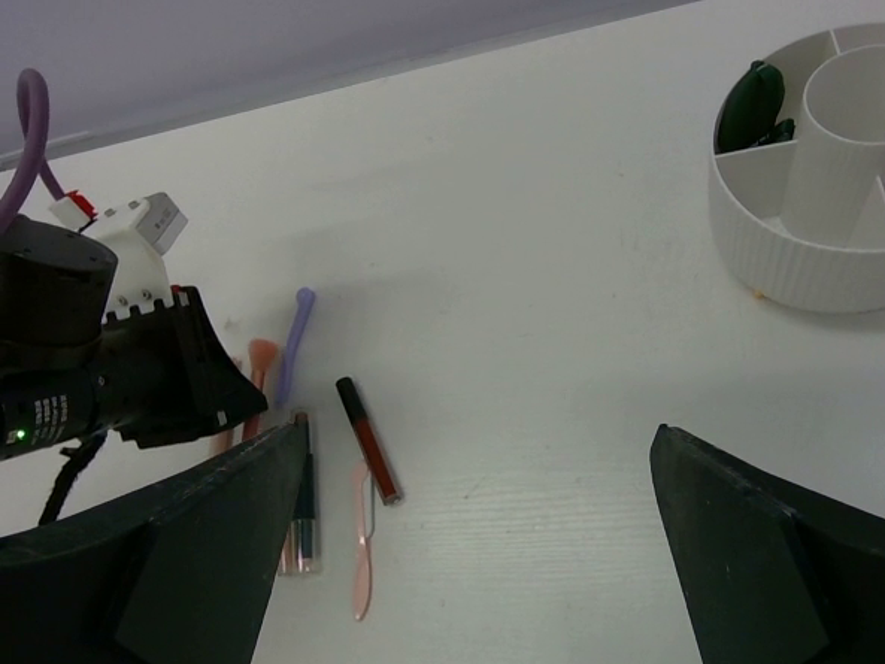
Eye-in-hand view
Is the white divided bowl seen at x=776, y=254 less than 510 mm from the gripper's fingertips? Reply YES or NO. YES
